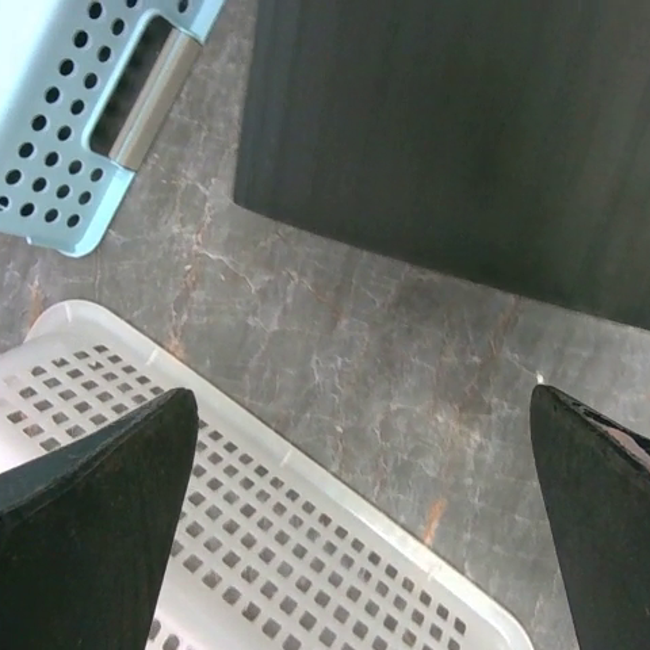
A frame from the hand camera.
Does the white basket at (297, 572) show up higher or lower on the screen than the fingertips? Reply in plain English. The white basket at (297, 572) is lower in the image.
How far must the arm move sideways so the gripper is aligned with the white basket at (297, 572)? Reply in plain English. The lateral shift required before the jaws line up with the white basket at (297, 572) is 3.0 cm left.
